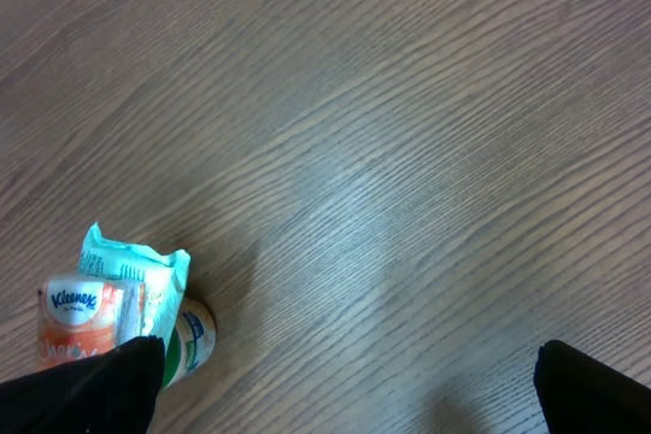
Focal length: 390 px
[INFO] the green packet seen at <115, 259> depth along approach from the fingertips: 144 mm
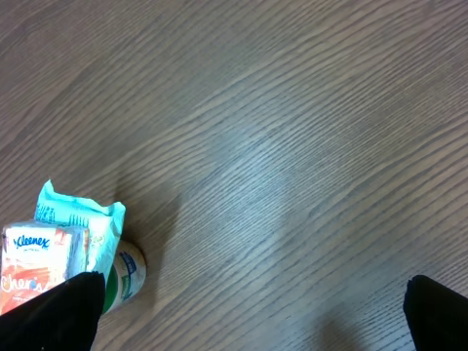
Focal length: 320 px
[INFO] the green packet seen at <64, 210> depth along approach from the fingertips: 145 mm
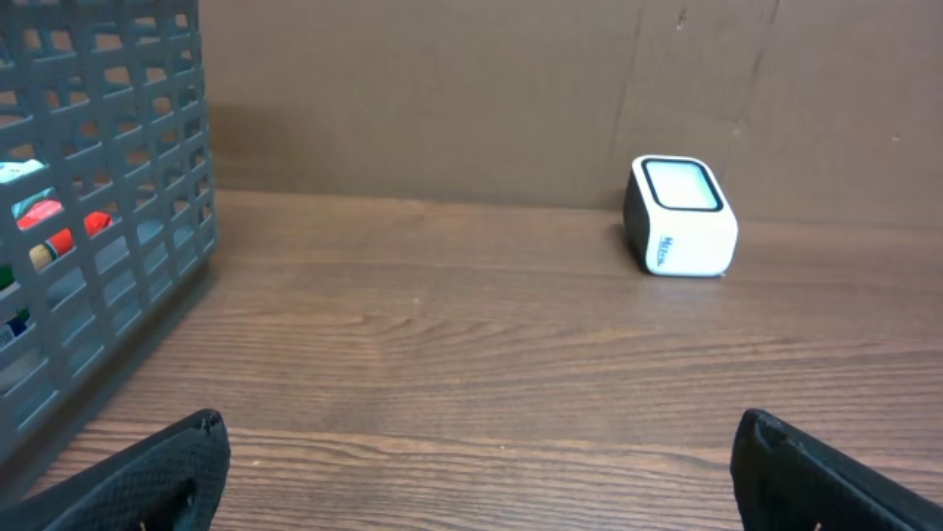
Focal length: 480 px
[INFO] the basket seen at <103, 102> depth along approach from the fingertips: 192 mm
